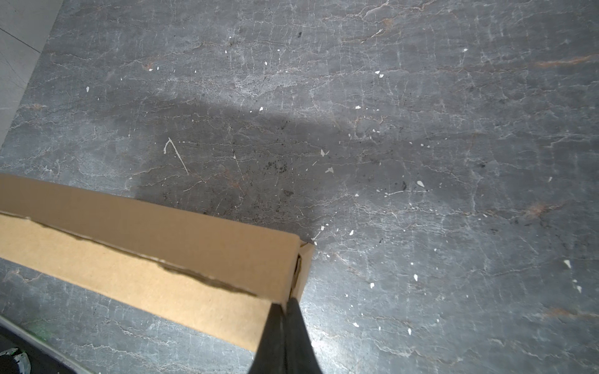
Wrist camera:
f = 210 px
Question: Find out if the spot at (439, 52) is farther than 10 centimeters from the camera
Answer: Yes

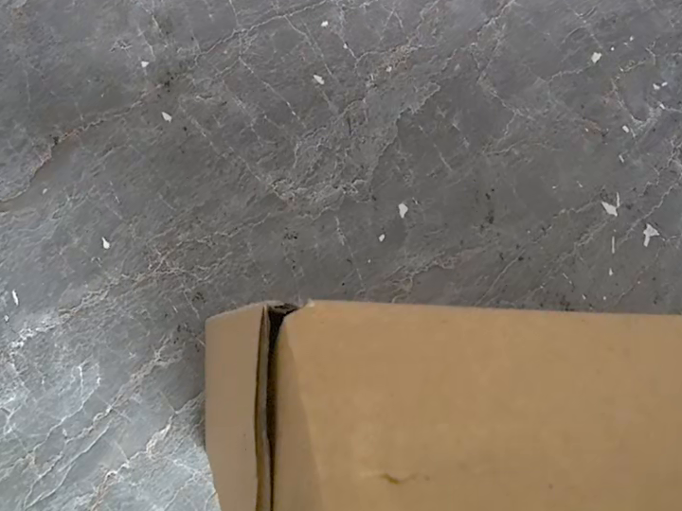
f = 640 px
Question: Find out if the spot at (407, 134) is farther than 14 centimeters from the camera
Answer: Yes

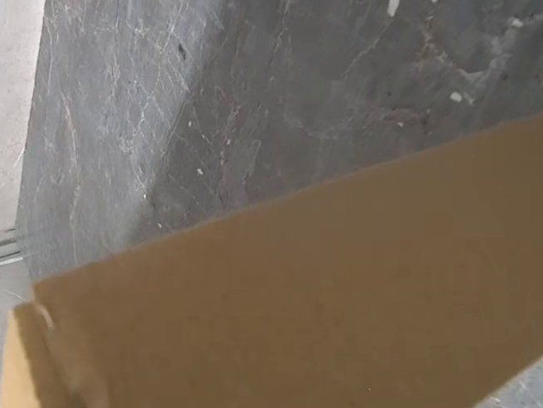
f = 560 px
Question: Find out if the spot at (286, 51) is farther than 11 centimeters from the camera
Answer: Yes

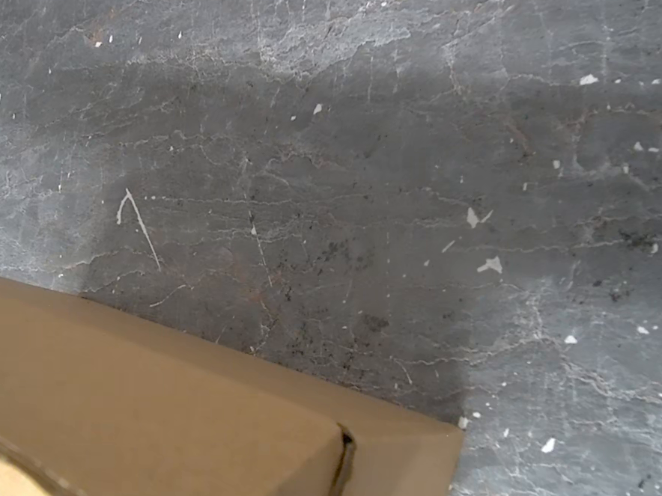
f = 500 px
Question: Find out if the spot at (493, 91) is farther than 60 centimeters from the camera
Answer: No

